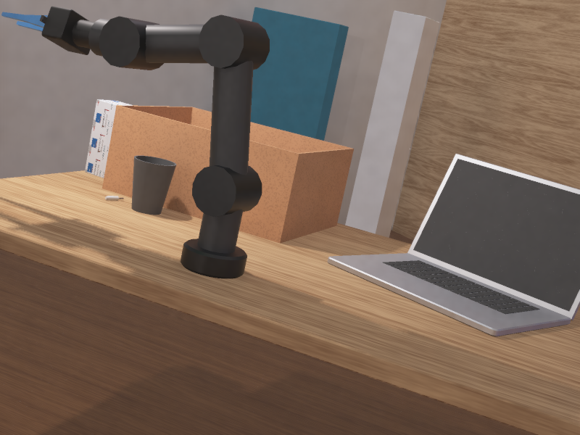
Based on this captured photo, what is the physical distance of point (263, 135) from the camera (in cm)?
198.9

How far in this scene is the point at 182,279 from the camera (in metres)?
1.319

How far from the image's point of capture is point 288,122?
15.389 feet

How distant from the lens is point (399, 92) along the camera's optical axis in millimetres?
4496

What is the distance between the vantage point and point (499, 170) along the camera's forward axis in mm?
1716

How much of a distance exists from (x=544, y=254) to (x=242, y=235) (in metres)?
0.542

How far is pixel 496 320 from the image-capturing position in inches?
55.80

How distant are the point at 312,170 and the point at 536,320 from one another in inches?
20.01

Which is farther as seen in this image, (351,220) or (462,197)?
(351,220)

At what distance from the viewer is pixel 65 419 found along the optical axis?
2.342 meters

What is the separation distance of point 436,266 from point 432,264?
0.013 meters

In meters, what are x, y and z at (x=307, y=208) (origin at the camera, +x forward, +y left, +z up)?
(1.754, -0.033, 0.018)

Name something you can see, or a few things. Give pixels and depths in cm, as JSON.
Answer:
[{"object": "cup", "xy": [151, 183], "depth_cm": 166.1}]

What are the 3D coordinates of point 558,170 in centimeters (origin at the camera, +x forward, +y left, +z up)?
(472.9, -140.1, 24.4)

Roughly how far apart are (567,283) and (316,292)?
18.19 inches

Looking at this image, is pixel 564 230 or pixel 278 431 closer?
pixel 564 230

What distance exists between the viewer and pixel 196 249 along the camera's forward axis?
136.2 cm
